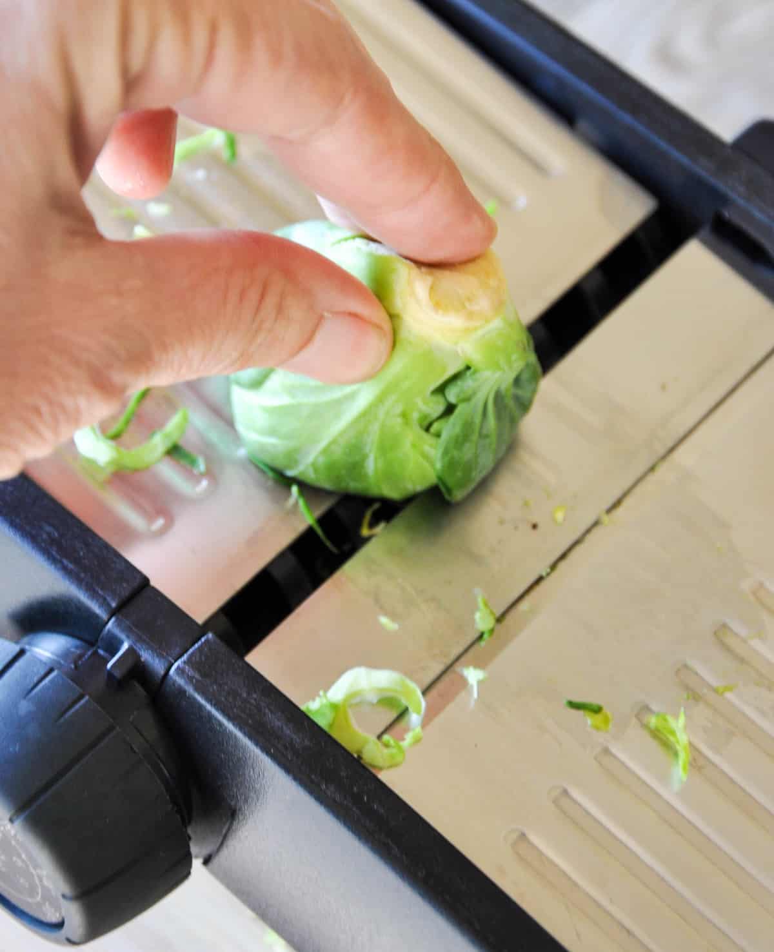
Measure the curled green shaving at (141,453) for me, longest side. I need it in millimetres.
about 20 mm
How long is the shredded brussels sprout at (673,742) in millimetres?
about 10 mm
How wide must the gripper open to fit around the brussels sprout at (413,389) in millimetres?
about 44 mm
